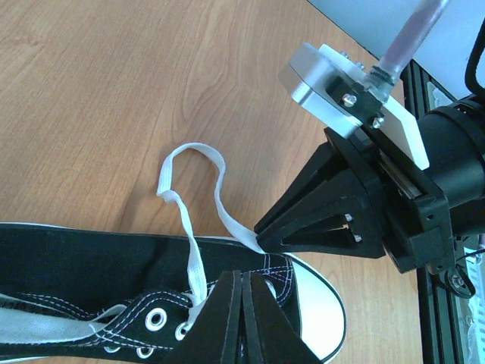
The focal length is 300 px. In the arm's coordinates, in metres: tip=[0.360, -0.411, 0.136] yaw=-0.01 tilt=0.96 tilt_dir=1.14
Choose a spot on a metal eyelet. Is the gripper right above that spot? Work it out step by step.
Metal eyelet: at (155, 320)
Going straight down, the gripper lands at: (178, 297)
Offset right in the picture ≈ -0.010 m
Offset up in the picture ≈ -0.010 m
Picture right, in the arm's axes = (cos(yaw), sin(yaw)) = (cos(-0.01), sin(-0.01)) = (1.000, -0.010)
Picture up, in the arm's axes = (-sin(yaw), cos(yaw)) = (0.010, 1.000)
Move = offset right × picture right + offset up × picture up = -0.010 × (1.000, -0.010) + (-0.010) × (0.010, 1.000) = (-0.010, -0.010) m
New position = tip + move = (0.360, -0.411) + (-0.010, -0.010) = (0.350, -0.421) m
Distance to move = √((-0.010)² + (-0.010)²) = 0.014 m
Lined up (within 0.02 m)? 0.014 < 0.02, so yes
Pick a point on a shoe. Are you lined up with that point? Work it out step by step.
Shoe: at (96, 295)
Going straight down, the gripper lands at: (178, 297)
Offset right in the picture ≈ -0.034 m
Offset up in the picture ≈ 0.001 m
Picture right, in the arm's axes = (cos(yaw), sin(yaw)) = (cos(-0.01), sin(-0.01)) = (1.000, -0.010)
Picture up, in the arm's axes = (-sin(yaw), cos(yaw)) = (0.010, 1.000)
Move = offset right × picture right + offset up × picture up = -0.034 × (1.000, -0.010) + 0.001 × (0.010, 1.000) = (-0.034, 0.001) m
New position = tip + move = (0.360, -0.411) + (-0.034, 0.001) = (0.326, -0.410) m
Distance to move = √((-0.034)² + 0.001²) = 0.034 m
Lined up (within 0.02 m)? 0.034 ≥ 0.02, so no
